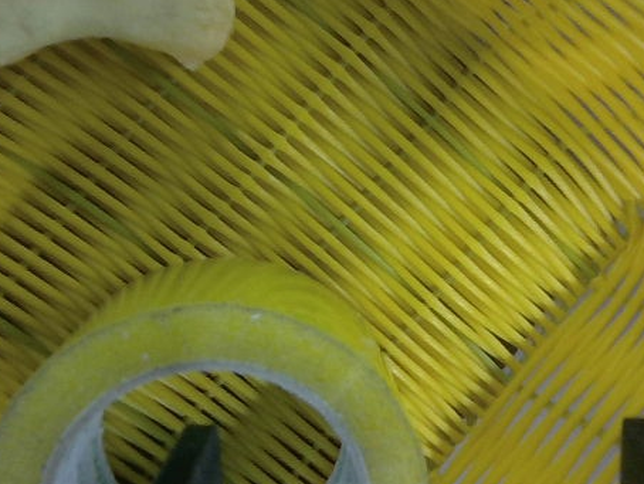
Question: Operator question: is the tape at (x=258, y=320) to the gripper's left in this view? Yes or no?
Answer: Yes

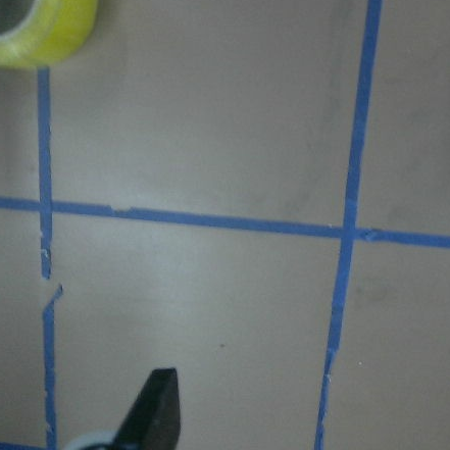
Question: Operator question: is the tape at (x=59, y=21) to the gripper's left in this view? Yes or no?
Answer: Yes

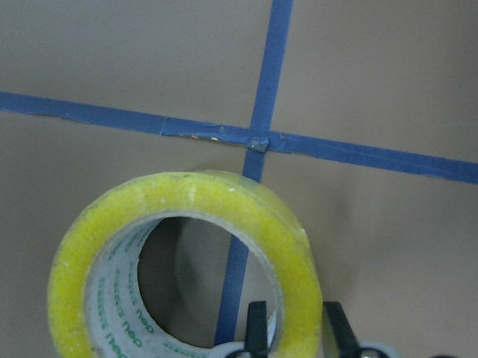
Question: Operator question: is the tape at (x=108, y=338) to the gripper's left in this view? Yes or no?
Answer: Yes

